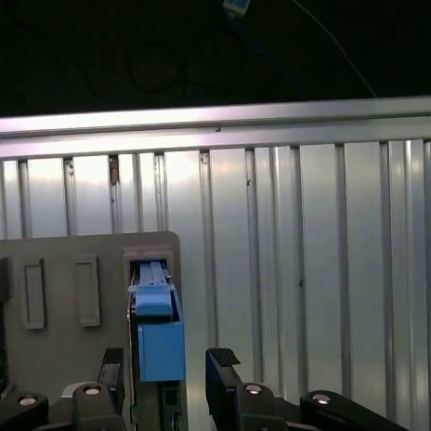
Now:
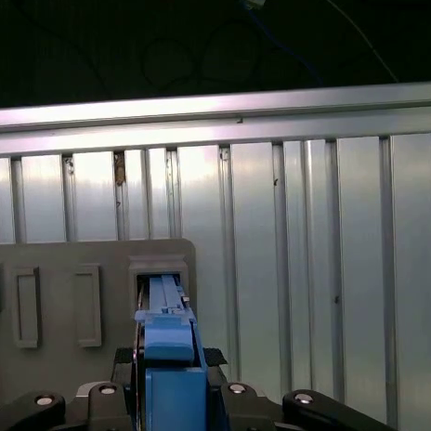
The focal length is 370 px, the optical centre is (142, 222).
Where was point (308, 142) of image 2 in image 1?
[276, 148]
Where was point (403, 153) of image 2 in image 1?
[355, 158]
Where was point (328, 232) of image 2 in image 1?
[293, 226]
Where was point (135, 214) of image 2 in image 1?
[127, 210]
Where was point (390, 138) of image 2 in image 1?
[344, 146]
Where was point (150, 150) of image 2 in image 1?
[141, 155]
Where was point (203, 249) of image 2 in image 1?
[186, 240]
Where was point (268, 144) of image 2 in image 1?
[242, 150]
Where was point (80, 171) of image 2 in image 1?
[79, 172]
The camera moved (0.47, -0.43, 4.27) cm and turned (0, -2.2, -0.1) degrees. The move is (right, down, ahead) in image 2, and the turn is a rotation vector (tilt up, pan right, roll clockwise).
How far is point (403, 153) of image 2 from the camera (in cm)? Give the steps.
In image 1: (355, 158)
Lens distortion: small
With the camera's turn undone = (355, 158) rotated by (0, 2.2, 0.1) degrees = (374, 157)
Shift in x = 374 - 403 = -29 px
Pixels from centre = 374 - 142 = 232 px
Depth = (focal length · move right - pixels from centre · move ahead) / shift = (370 · 0.47 - 232 · 4.27) / (-29) = (173.9 - 990.64) / (-29) = -816.74 / (-29) = 28.2 cm
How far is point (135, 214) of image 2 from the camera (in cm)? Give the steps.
In image 1: (127, 210)
Lens distortion: small
With the camera's turn undone = (127, 210) rotated by (0, 2.2, 0.1) degrees = (141, 210)
Shift in x = 141 - 135 = 6 px, too small to triangulate
Estimated depth ≈ 28.4 cm
